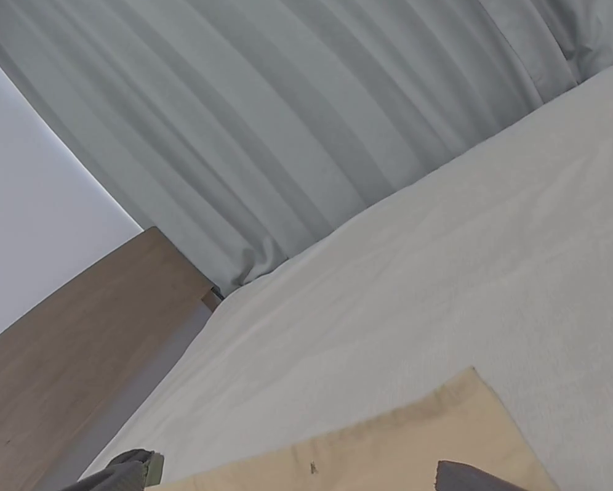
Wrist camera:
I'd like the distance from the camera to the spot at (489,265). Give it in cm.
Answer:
33.8 cm.
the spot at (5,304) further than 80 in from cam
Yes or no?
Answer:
No.
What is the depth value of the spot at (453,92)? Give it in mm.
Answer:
836 mm.
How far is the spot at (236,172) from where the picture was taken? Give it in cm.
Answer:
114.0 cm.
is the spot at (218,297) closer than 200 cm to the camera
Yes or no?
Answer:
Yes.
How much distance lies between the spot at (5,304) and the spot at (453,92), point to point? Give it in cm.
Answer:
153.6 cm.
